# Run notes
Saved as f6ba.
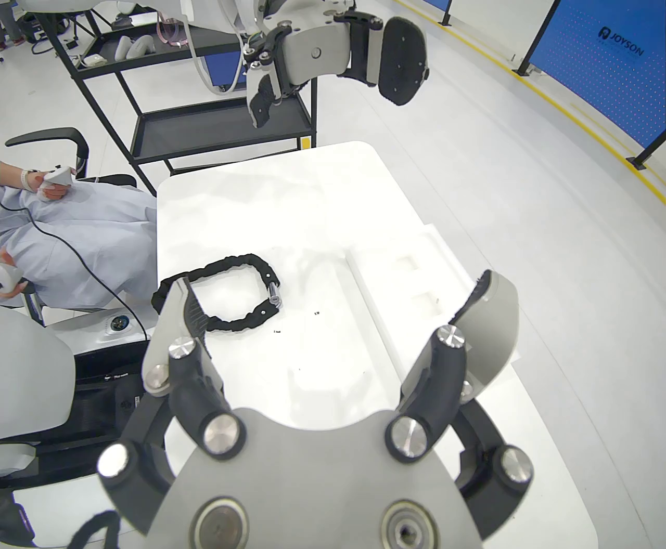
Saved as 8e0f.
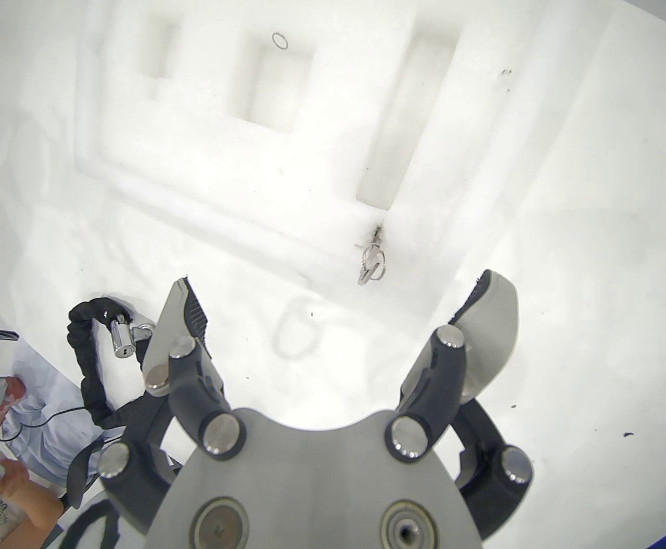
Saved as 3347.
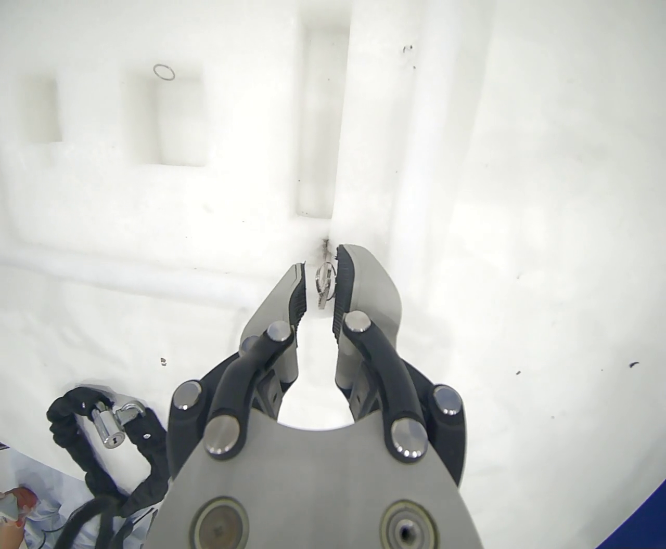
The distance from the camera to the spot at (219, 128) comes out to 15.6 cm.
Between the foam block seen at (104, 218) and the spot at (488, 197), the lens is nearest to the spot at (488, 197).
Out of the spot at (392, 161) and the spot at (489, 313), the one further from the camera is the spot at (489, 313).
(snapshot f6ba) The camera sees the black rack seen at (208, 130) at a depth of 107.7 cm.
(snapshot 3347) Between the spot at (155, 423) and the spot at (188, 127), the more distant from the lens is the spot at (155, 423).
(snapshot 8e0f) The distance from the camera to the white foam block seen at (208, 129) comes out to 16.7 cm.
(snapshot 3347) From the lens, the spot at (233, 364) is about 7.5 cm away.
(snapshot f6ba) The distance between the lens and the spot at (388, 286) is 46.9 cm.
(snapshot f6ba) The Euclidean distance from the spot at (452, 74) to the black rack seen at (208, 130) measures 259.6 cm.
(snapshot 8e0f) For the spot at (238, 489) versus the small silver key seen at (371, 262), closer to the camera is the spot at (238, 489).
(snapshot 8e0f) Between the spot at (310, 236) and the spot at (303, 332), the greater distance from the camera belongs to the spot at (303, 332).
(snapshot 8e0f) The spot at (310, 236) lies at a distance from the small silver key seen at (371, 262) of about 4.4 cm.
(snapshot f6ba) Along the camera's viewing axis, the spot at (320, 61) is 20.7 cm out.
